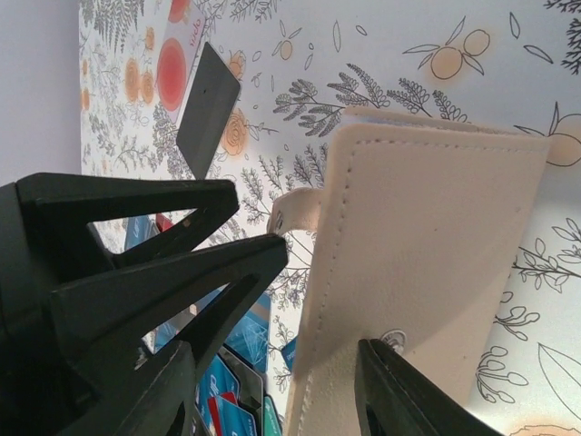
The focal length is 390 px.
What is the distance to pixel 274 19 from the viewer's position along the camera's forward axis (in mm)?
204

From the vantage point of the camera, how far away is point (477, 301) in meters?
0.12

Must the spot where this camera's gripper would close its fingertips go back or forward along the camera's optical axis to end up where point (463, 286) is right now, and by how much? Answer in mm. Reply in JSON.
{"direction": "forward", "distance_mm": 18}

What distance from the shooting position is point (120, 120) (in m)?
0.41

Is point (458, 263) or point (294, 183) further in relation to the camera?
point (294, 183)

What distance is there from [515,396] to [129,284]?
0.13m

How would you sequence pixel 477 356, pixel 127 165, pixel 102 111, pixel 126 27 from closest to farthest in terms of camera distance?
pixel 477 356 → pixel 126 27 → pixel 127 165 → pixel 102 111

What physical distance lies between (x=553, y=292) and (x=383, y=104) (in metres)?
0.09

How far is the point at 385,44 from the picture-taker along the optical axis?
15.6 centimetres

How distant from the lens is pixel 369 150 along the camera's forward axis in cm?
8.2

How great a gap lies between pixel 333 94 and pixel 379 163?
0.345ft

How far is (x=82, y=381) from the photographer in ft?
0.33

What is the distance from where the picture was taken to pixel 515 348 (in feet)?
0.43

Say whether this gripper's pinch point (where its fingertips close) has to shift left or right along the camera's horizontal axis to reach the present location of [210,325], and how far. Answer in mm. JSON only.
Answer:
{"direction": "left", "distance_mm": 26}

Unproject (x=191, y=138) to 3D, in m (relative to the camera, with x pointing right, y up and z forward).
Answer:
(-0.074, 0.059, 0.287)

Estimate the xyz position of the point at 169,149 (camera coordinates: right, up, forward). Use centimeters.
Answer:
(-10.1, 5.7, 31.8)

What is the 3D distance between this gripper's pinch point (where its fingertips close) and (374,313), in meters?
0.03

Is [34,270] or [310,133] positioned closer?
[34,270]

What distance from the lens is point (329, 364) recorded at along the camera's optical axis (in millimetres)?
99

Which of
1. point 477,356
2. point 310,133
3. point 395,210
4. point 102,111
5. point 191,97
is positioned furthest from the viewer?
point 102,111

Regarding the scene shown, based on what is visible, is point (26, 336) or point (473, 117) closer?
point (26, 336)

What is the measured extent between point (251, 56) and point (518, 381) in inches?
7.77

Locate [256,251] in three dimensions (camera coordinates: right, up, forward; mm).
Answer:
(-12, -11, 134)

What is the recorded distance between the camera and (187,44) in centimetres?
27.6

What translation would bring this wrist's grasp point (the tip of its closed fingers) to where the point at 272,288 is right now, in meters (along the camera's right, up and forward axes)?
(-0.008, -0.007, 0.135)

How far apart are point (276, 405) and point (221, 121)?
0.602 feet
